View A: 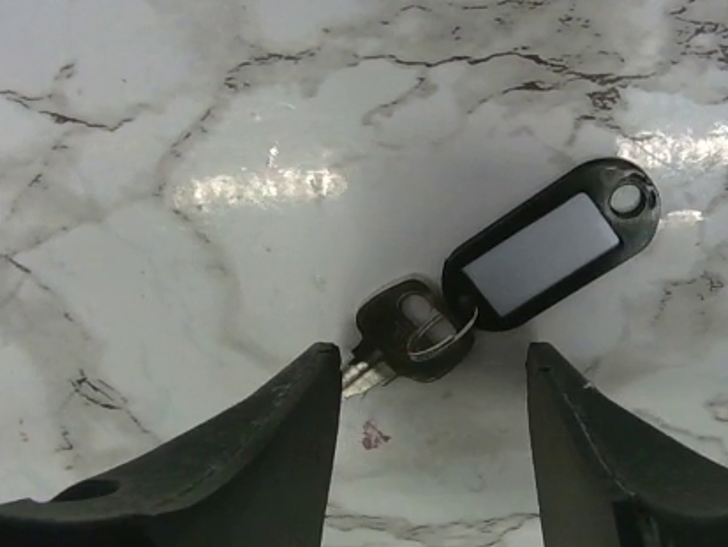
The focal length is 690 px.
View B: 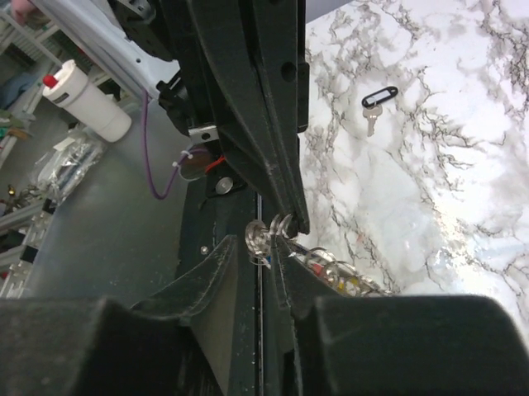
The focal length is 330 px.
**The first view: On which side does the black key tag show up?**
Right

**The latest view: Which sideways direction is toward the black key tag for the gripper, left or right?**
Right

